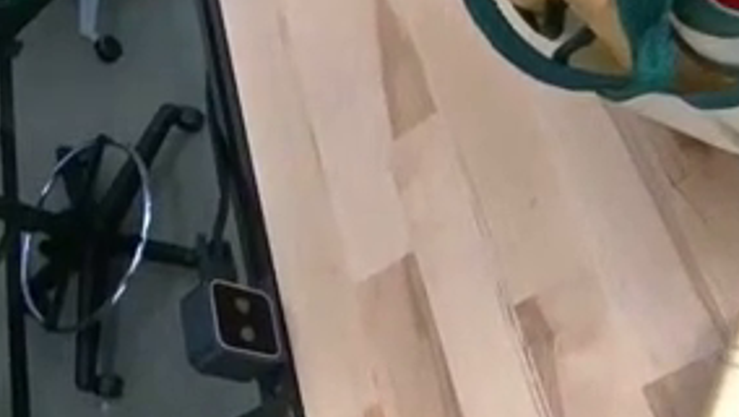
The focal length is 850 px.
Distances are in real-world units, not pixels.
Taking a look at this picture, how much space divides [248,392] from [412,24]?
0.23 meters

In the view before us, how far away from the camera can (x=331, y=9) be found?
0.56 meters

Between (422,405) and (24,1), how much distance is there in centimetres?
58.5

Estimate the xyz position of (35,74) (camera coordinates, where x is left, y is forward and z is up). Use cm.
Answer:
(97.2, 265.1, 38.5)

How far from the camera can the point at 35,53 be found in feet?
8.83

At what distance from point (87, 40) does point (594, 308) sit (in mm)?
2369

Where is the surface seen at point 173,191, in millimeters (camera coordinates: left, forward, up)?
(442, 2004, 33)

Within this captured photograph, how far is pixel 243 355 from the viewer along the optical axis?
0.46m

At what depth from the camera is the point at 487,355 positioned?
0.41 m

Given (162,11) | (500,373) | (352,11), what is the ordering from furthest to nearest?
(162,11) → (352,11) → (500,373)

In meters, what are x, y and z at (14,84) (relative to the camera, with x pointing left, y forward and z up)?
(1.058, 2.717, 0.362)

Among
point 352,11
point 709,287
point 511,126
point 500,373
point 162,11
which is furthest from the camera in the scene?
point 162,11

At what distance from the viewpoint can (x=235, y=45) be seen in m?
0.62

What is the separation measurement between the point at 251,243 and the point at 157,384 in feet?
4.74

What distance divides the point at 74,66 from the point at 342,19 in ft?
7.03

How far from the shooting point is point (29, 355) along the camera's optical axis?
2228mm

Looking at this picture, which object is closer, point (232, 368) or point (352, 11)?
point (232, 368)

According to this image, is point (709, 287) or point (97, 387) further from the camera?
point (97, 387)

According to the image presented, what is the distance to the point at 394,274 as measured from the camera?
0.46m

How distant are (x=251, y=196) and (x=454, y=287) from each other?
0.576ft

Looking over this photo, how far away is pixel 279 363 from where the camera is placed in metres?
0.48

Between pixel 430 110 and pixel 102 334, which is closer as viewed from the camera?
pixel 430 110

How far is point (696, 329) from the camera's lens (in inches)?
13.64
